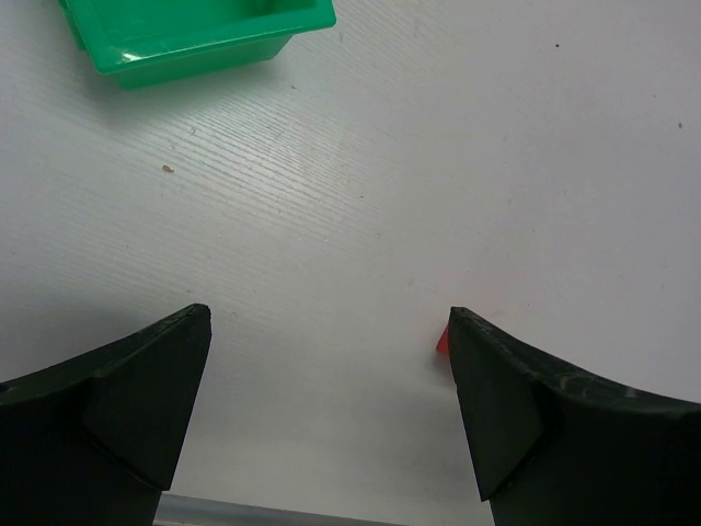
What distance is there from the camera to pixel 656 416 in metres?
0.051

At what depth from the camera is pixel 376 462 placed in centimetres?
36.2

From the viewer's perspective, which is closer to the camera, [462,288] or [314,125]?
[314,125]

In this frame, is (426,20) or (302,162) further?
(426,20)

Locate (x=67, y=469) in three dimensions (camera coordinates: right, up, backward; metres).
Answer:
(-0.048, -0.035, -0.074)

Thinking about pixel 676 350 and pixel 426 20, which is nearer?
pixel 426 20

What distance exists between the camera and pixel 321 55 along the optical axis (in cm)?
30.1

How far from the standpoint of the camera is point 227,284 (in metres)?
0.295

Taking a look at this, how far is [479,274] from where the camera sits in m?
0.381

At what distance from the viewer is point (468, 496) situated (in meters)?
0.408

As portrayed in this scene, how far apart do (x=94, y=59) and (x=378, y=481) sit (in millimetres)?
355

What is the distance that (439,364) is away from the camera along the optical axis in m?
0.375

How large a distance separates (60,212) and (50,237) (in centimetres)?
1.6

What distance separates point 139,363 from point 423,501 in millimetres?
366

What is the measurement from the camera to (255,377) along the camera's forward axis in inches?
12.25

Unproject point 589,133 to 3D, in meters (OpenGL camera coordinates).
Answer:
(0.241, 0.131, -0.415)

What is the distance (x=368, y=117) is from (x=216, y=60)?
0.385ft
